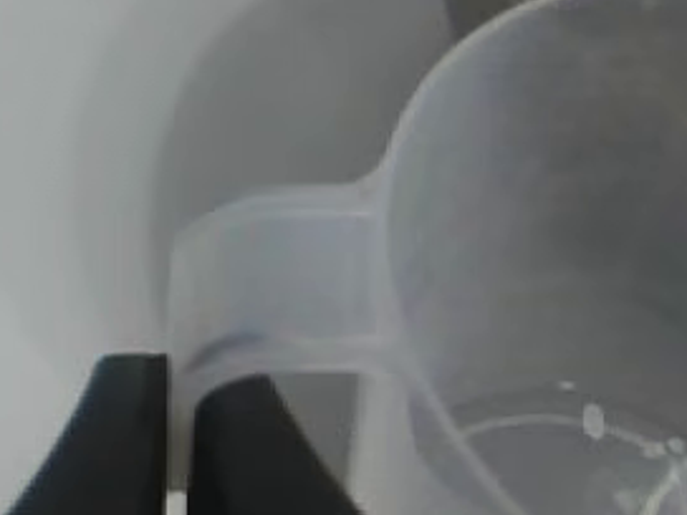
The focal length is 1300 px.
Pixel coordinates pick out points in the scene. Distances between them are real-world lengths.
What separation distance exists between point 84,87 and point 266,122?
5.0 cm

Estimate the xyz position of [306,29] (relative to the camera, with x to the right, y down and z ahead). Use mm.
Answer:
(-10, -65, 370)

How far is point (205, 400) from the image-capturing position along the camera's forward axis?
10.8 centimetres

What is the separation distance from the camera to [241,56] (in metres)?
0.359

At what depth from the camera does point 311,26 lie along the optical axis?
0.371 meters

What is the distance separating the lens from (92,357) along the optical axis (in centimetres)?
29.4

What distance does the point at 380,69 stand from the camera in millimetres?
363

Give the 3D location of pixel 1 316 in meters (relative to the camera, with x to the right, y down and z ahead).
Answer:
(-0.079, 0.014, 0.297)

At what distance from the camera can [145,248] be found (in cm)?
31.4

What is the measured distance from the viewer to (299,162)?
0.338m

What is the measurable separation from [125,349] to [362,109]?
0.099m

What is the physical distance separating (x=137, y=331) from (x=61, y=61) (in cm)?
9.1

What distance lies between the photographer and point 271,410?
10.7 cm

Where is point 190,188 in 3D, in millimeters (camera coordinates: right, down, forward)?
(-38, -17, 328)

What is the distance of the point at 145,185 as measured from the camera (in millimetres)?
327
